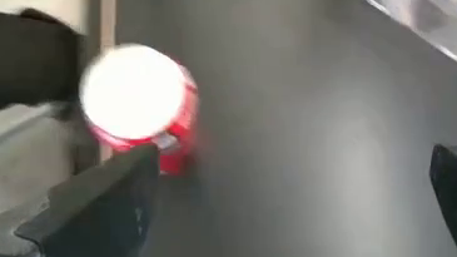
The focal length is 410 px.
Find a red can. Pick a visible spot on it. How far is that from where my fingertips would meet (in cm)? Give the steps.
Where the fingertips would meet: at (297, 159), depth ≈ 10.9 cm
Red can: at (138, 84), depth ≈ 23.0 cm
Forward = object depth − fingertip depth = 23.0 − 10.9 = 12.1 cm
Right of the fingertips ≈ -7.8 cm
Down from the fingertips ≈ -2.2 cm
Total distance = √(forward² + right² + down²) = √(12.1² + (-7.8)² + (-2.2)²) = 14.6 cm
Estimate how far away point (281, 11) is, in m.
0.391
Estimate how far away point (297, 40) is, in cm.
38.2
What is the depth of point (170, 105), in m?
0.228
